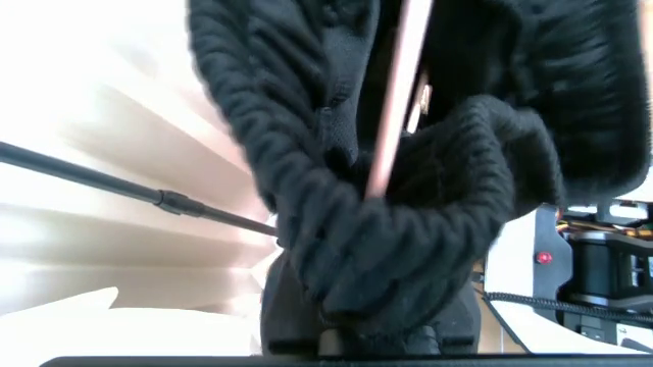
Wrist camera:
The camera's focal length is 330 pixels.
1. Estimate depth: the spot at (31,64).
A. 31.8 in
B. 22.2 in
B
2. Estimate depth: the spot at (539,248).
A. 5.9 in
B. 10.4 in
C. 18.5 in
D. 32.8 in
D
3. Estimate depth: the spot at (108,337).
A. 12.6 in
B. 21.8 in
B
